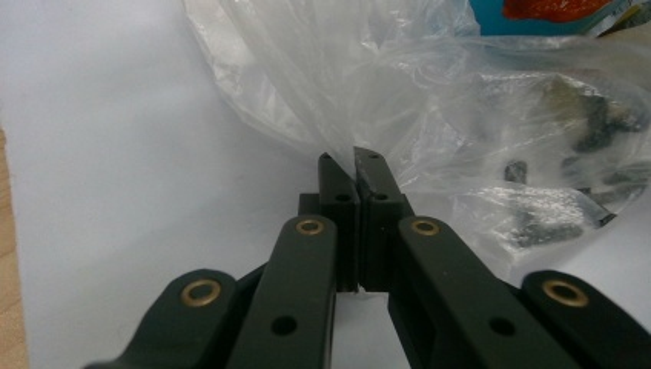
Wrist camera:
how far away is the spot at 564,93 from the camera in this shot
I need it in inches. 5.1 in or so.
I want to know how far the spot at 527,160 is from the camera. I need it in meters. About 0.122 m.
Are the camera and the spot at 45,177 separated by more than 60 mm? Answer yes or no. yes
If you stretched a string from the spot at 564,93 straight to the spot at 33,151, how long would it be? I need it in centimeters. ~19.3 cm
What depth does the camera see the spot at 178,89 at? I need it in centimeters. 13.2 cm, roughly.
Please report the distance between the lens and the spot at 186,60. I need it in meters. Around 0.135 m.
